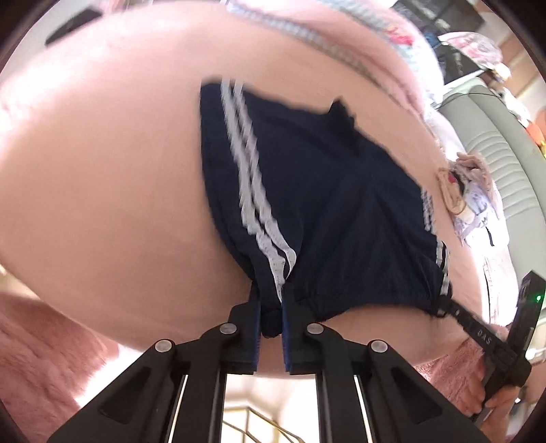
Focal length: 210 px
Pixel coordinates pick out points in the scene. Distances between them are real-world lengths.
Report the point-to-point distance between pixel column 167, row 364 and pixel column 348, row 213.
8.2 in
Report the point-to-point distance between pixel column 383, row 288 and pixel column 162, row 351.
8.2 in
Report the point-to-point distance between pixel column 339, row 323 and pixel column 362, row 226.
4.2 in
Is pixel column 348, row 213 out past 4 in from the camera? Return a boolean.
true
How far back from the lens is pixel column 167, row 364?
2.5 in
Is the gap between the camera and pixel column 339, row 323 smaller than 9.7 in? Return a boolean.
true
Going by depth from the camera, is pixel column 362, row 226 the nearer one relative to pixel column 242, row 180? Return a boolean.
false
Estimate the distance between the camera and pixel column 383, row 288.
7.7 in
